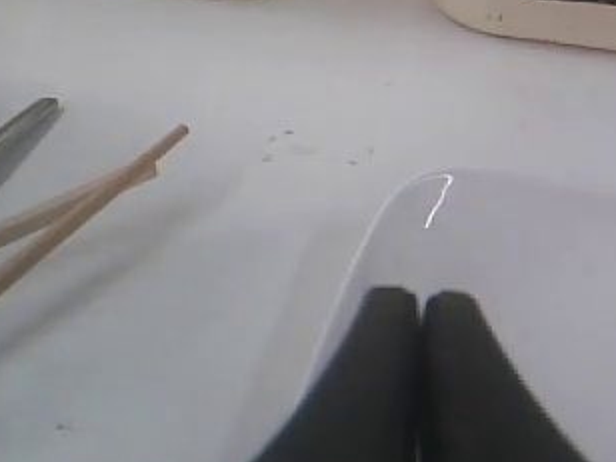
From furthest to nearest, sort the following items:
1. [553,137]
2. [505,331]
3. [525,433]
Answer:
[553,137] > [505,331] > [525,433]

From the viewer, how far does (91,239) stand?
0.386m

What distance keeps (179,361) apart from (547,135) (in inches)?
7.14

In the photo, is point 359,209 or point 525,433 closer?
point 525,433

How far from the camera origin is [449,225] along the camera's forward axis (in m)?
0.375

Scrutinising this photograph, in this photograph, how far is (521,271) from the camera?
35.7cm

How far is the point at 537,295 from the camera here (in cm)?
34.8

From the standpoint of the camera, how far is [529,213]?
0.378 m

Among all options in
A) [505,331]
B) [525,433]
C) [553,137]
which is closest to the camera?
[525,433]

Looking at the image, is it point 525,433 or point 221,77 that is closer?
point 525,433

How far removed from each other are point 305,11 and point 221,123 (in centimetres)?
10.0

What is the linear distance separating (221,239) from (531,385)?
0.424 feet

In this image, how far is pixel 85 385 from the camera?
337 mm

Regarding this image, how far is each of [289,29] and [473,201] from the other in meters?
0.158

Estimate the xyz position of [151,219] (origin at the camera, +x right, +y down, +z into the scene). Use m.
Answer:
(-0.060, -0.005, 0.392)

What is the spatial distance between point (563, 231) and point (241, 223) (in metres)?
0.123

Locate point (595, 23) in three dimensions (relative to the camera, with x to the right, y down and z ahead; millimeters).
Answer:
(134, -97, 445)

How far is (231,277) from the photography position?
36.7 centimetres

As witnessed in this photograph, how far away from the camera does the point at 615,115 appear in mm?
422

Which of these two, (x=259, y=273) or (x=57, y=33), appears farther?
(x=57, y=33)

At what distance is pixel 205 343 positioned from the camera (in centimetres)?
34.6

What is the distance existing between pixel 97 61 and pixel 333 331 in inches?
8.24

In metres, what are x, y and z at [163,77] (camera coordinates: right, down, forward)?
(-0.067, -0.072, 0.464)
